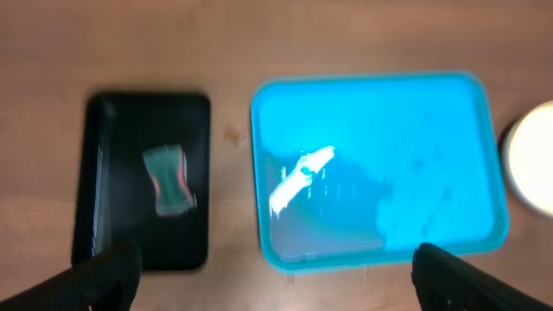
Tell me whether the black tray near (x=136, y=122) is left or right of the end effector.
left

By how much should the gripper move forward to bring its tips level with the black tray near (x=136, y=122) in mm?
359 millimeters

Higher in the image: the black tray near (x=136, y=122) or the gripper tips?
the black tray near (x=136, y=122)

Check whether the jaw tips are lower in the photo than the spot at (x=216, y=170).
yes

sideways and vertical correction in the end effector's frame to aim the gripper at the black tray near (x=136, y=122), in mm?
left by 228 millimeters; down by 78 millimeters

